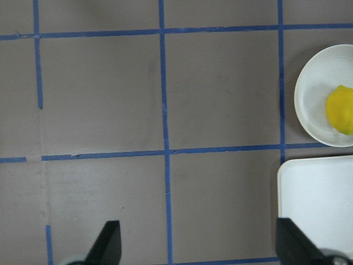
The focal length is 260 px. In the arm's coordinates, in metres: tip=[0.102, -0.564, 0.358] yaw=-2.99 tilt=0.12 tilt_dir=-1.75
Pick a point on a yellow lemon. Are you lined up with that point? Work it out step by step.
Yellow lemon: at (340, 109)
Spot straight below the gripper: (177, 160)
Error right in the picture ≈ 0.303 m
Error up in the picture ≈ 0.093 m
Picture right, in the arm's axes = (cos(yaw), sin(yaw)) = (cos(-2.99), sin(-2.99)) = (-0.989, -0.151)
Picture up, in the arm's axes = (-sin(yaw), cos(yaw)) = (0.151, -0.989)
Move = error right × picture right + error up × picture up = 0.303 × (-0.989, -0.151) + 0.093 × (0.151, -0.989) = (-0.286, -0.138) m
Target = tip + move = (0.102, -0.564) + (-0.286, -0.138) = (-0.184, -0.702) m
Length of the move = √((-0.286)² + (-0.138)²) = 0.318 m
Lined up (within 0.02 m)? 0.318 ≥ 0.02, so no
